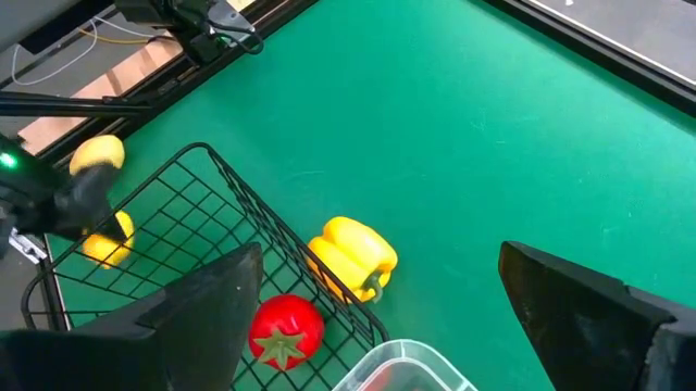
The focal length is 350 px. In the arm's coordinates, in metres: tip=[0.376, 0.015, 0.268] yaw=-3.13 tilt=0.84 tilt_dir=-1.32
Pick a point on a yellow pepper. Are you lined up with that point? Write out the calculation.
Yellow pepper: pixel (352, 255)
Going straight down, the gripper lands at: (436, 332)
Gap right in the picture ≈ -0.066 m
Gap up in the picture ≈ 0.063 m
Picture right, in the arm's axes = (cos(yaw), sin(yaw)) = (cos(-3.13), sin(-3.13)) = (-1.000, -0.012)
Picture up, in the arm's axes = (-sin(yaw), cos(yaw)) = (0.012, -1.000)
Move = gap right × picture right + gap up × picture up = -0.066 × (-1.000, -0.012) + 0.063 × (0.012, -1.000) = (0.067, -0.062) m
Goal = tip + move = (0.376, 0.015) + (0.067, -0.062) = (0.443, -0.047) m
Length of the move = √(0.067² + (-0.062)²) = 0.091 m
Lined up (within 0.02 m)? 0.091 ≥ 0.02, so no
